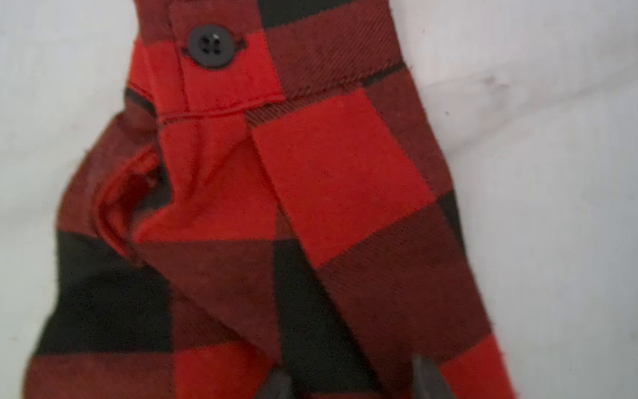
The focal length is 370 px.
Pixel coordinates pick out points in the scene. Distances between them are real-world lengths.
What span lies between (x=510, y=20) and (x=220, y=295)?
11.7 centimetres

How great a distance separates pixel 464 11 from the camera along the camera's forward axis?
0.371 feet

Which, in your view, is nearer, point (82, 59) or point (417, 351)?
point (417, 351)

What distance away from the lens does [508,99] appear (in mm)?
109

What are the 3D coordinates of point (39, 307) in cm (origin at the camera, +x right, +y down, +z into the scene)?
(-7.6, 2.7, 11.1)

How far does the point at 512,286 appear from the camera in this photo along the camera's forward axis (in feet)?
0.337

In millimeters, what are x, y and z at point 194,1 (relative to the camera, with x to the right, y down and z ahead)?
(-33, -50, 99)

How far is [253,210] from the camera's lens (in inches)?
3.74

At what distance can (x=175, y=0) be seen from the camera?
99 mm

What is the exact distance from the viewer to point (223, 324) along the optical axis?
0.307 feet

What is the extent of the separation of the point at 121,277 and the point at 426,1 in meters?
0.117

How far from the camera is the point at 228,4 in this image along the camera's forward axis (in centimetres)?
9.9

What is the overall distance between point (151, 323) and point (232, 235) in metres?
0.028

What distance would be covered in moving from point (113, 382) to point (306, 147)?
0.226 ft

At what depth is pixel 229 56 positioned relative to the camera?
96mm

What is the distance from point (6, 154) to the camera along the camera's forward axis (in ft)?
0.382

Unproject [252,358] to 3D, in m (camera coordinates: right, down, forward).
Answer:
(-0.016, 0.036, 0.094)

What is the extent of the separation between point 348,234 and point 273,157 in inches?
1.04

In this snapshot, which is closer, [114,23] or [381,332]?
[381,332]

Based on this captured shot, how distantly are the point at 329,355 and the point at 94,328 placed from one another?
5.7 cm

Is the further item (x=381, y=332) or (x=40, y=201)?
(x=40, y=201)
